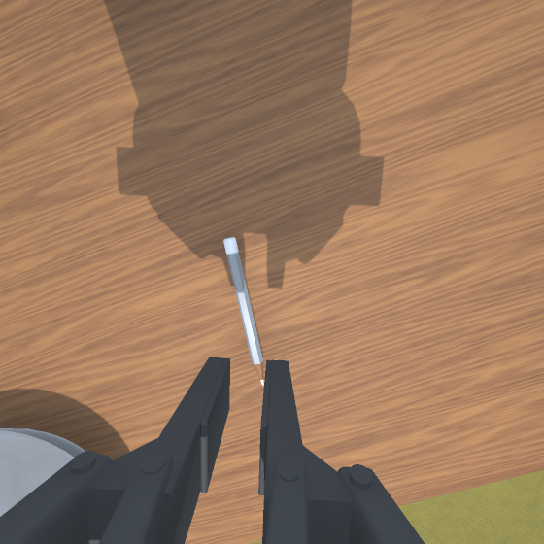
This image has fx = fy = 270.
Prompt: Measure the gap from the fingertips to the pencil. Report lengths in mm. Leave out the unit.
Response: 84

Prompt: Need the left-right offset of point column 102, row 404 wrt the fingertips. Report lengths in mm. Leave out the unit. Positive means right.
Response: -131

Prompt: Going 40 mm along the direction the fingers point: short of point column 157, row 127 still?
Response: yes

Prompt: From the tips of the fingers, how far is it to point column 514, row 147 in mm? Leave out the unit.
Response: 223

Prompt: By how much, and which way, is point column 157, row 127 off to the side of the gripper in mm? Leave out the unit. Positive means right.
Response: -71

